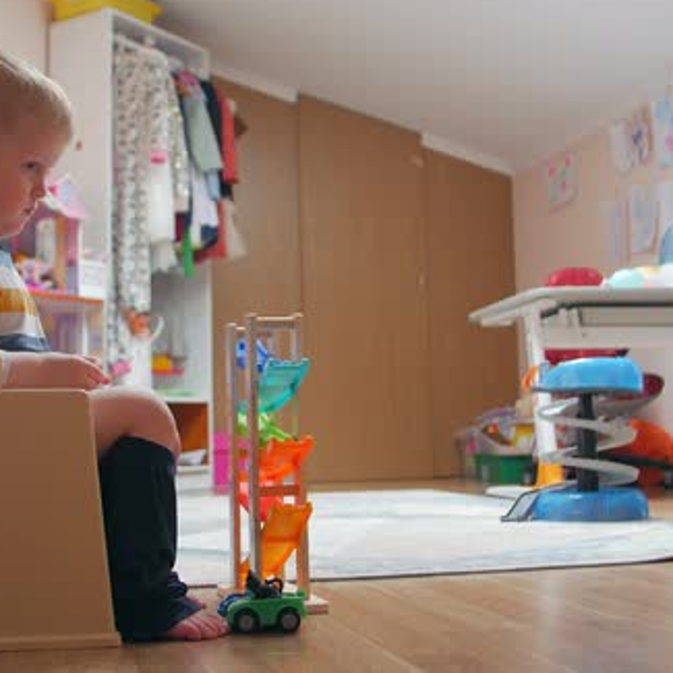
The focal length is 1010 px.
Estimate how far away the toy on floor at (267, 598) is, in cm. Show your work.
Edges: (217, 609), (306, 609)
Real span ≈ 10.1 cm
Span in the image = 306 − 217 = 89 px
Distance = focal length × real span ÷ span in the image = 1010 × 10.1 ÷ 89 = 114.6 cm
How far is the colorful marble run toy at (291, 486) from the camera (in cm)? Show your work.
Edges: (286, 314), (310, 614)
Real span ≈ 37.4 cm
Span in the image = √((310 − 286)² + (614 − 314)²) = 301 px
Distance = focal length × real span ÷ span in the image = 1010 × 37.4 ÷ 301 = 125.5 cm
